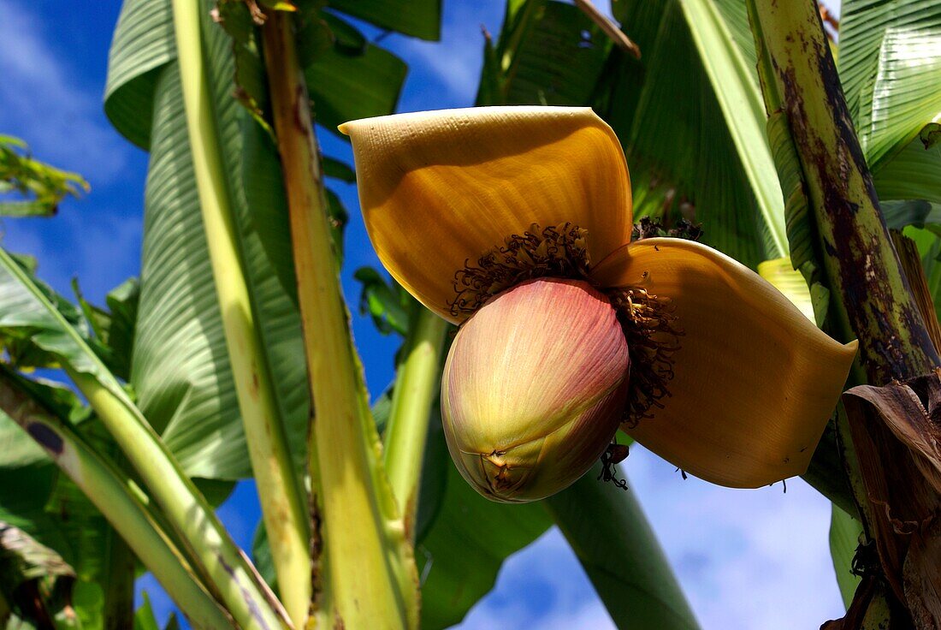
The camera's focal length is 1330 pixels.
**Question:** Give me the depth of the banana flower. I need it in mm. Use a full sentence.
**Answer:** In this image, the depth of the banana flower is roughly 614 mm.

**Question:** Checking: how far is point [429, 255] from my camera right now? I need it in mm. Use a full sentence.
**Answer:** The z-distance from the camera to point [429, 255] is 674 mm.

**Question:** Could you estimate how far the pink flower bud is from the camera? I need it in mm. Use a full sentence.
**Answer:** Along the camera's viewing axis, the pink flower bud is 576 mm out.

